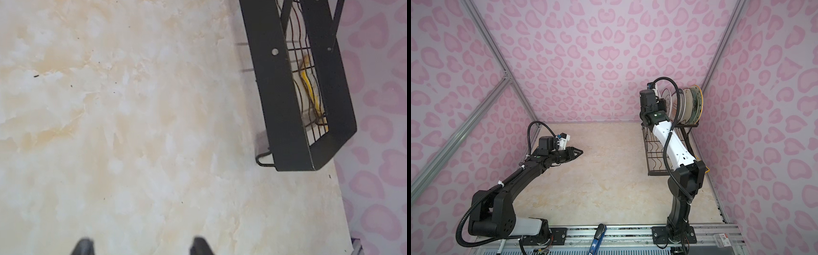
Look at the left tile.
<question>Let me know the depth of the surface at (171, 80). In m, please. Digits only.</question>
<answer>0.362</answer>
<question>I'd like the distance from the camera to the surface at (301, 176). In m, please. Digits only.</question>
<answer>0.631</answer>
<question>Depth of the surface at (128, 15) from the viewer in m? Digits only.</question>
<answer>0.315</answer>
<question>how far away is the surface at (377, 85) from the camera in this shot
In m, please. Digits only.</question>
<answer>0.777</answer>
